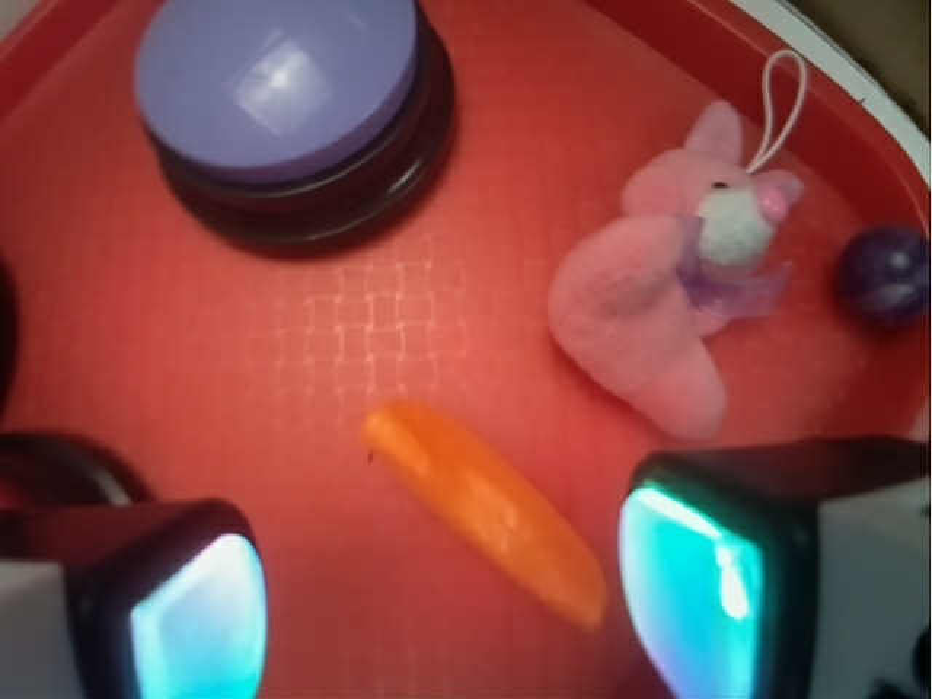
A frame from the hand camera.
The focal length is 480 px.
1. Can you tell how far the orange wedge is from the camera, in cm?
10.1
2. What's the minimum gripper opening that fits around the orange wedge, in cm?
2.0
3. From the image, estimate how long the orange wedge really is. I need it in cm.
5.9
